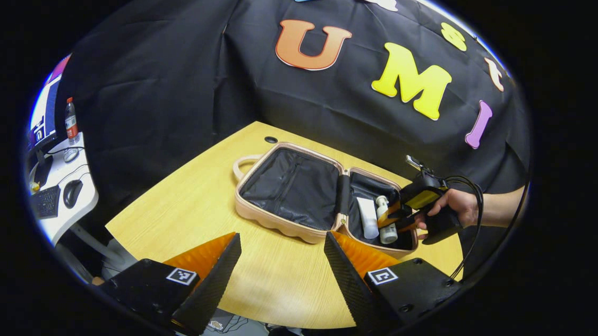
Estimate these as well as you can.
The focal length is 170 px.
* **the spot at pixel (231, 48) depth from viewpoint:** 549 millimeters.
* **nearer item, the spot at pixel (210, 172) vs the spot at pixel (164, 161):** The spot at pixel (210, 172).
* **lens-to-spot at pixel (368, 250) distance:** 109 millimeters.
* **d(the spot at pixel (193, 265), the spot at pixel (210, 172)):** 366 millimeters.
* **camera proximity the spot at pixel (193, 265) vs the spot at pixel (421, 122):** The spot at pixel (193, 265).
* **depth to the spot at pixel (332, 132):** 716 millimeters.
